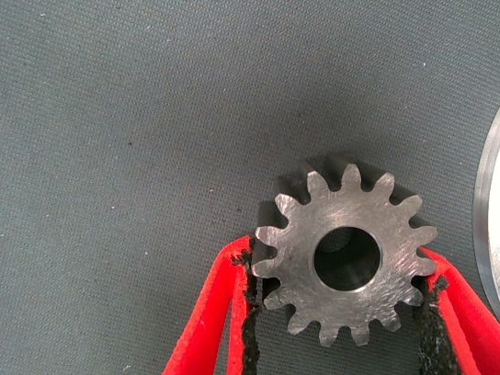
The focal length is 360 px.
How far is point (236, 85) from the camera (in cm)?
9.6
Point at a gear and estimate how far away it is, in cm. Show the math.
Position in the image: (350, 286)
Edges: (266, 225), (411, 279)
Span in pixels = sqrt((411 - 266)**2 + (279 - 225)**2) = 155 px
True span ~ 3.5 cm
Depth = focal length * true span / span in pixels = 360 * 3.5 / 155 = 8.1 cm
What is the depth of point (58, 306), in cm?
9.8
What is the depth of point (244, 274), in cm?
8.4
